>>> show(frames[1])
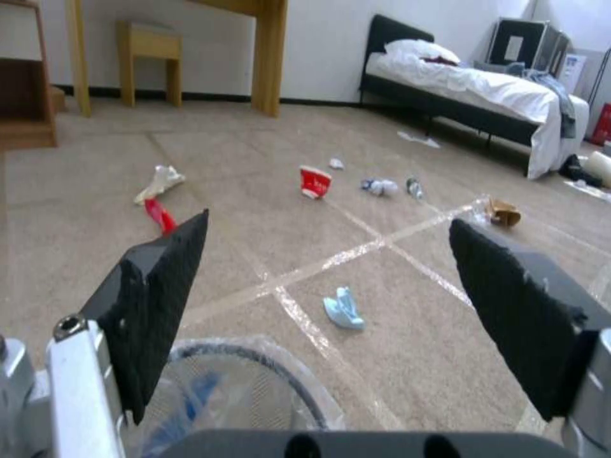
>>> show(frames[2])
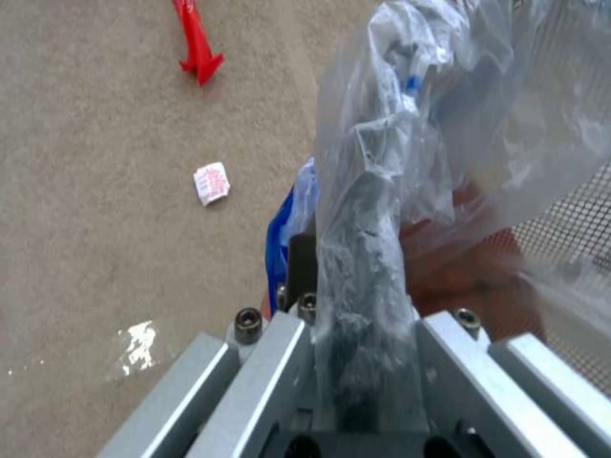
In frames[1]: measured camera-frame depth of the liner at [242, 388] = 0.35 m
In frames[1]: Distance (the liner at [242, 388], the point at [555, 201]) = 2.62 m
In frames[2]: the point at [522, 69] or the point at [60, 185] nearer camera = the point at [522, 69]
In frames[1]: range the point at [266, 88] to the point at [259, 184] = 1.37 m
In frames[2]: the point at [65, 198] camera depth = 0.41 m
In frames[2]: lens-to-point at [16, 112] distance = 0.43 m
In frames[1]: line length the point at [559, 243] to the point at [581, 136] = 2.49 m
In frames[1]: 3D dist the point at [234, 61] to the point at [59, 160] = 1.73 m
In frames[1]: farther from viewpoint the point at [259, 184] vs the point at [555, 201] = the point at [555, 201]
